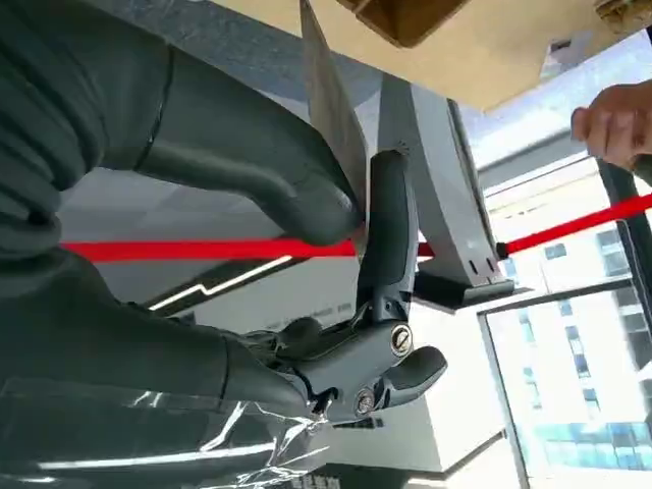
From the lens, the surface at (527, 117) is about 2.49 m away.
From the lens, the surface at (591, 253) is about 3.05 m away.
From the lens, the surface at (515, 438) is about 3.40 m away.
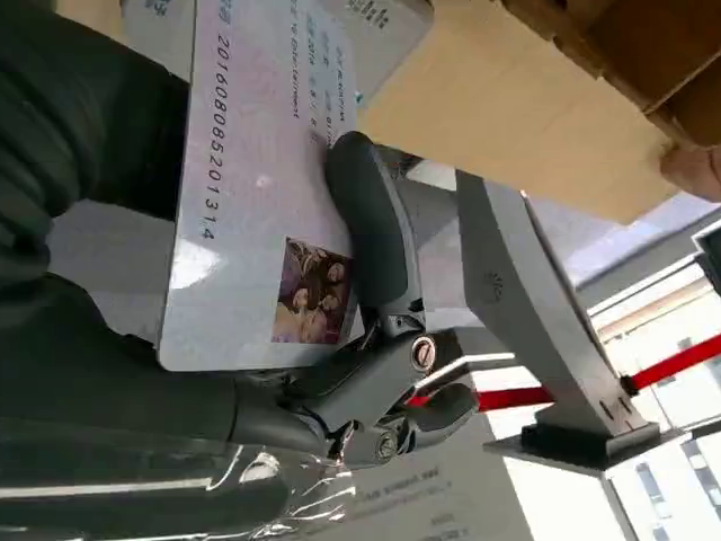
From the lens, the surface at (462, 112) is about 0.34 m away.
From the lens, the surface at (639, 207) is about 0.57 m away.
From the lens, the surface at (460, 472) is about 3.07 m away.
